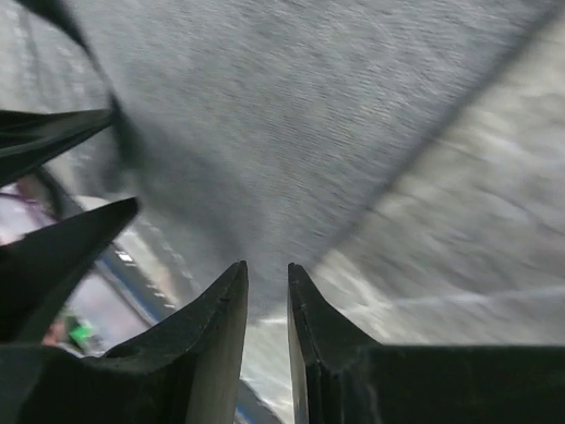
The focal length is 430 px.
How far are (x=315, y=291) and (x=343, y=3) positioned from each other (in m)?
0.079

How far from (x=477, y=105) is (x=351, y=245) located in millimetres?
78

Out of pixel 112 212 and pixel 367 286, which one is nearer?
pixel 367 286

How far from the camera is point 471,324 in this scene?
0.496 feet

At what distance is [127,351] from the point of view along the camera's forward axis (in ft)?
0.240

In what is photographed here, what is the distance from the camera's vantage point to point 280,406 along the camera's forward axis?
0.334 meters

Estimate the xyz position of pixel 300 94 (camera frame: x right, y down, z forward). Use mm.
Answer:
(6, -40, 146)

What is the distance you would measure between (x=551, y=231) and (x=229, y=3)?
0.121m

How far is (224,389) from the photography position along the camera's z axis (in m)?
0.087

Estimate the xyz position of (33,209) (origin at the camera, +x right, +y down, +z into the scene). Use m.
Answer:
(-0.304, -0.003, 0.518)

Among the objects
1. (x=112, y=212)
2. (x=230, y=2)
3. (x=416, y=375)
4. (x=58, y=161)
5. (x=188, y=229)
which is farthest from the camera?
(x=58, y=161)

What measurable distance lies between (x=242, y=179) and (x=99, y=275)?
369 mm

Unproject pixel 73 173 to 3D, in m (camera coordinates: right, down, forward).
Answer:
(-0.183, -0.033, 0.373)

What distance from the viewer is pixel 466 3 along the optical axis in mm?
99

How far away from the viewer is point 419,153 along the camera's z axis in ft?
0.422

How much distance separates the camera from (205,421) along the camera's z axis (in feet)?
0.225

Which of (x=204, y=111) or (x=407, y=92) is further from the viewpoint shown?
(x=204, y=111)

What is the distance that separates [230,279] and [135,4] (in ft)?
0.423

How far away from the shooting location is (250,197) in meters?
0.200

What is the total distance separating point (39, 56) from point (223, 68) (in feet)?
0.619

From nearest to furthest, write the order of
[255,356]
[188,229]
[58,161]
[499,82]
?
[499,82] → [188,229] → [255,356] → [58,161]

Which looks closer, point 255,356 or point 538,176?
point 538,176

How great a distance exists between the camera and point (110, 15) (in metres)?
0.197
